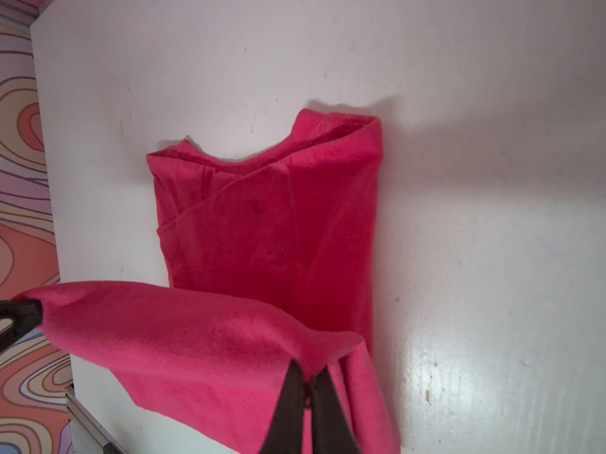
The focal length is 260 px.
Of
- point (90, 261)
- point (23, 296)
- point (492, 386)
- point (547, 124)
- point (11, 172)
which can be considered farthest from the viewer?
point (11, 172)

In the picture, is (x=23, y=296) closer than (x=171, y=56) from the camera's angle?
Yes

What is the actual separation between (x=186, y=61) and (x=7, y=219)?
1.795 feet

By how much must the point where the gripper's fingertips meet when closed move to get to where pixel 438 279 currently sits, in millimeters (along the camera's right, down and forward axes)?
(83, -20, 61)

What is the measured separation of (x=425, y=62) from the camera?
146mm

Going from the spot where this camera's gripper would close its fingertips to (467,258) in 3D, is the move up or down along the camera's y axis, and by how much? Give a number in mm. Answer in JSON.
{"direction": "up", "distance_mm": 33}

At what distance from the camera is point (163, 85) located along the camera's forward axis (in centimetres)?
27.8

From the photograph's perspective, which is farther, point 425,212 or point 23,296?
point 23,296

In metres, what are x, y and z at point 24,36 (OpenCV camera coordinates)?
(-0.547, -0.351, 0.503)

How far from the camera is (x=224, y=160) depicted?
0.241 meters

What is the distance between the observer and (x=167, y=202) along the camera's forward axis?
0.292 meters

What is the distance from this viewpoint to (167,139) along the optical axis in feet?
0.933

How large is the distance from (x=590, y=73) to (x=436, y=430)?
20.2cm

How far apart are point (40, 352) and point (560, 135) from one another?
87.2 cm

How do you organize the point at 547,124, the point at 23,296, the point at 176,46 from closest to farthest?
the point at 547,124 → the point at 23,296 → the point at 176,46

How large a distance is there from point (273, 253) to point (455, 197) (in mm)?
136

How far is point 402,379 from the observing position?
0.573 feet

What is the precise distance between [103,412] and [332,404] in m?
0.623

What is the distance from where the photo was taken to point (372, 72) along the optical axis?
162 mm

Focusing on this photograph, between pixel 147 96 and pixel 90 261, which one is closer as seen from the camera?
pixel 147 96

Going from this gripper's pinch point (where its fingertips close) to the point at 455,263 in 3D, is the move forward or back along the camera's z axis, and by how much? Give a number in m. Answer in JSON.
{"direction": "forward", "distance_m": 0.055}

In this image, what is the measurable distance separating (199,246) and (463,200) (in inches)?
9.16

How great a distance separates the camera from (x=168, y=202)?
291mm

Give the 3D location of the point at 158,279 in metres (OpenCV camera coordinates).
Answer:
(-0.183, 0.063, 0.326)

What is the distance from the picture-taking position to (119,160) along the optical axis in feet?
1.133

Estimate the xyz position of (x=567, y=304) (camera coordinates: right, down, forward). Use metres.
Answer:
(0.132, 0.036, 0.126)

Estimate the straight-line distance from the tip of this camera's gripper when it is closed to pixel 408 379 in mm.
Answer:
116
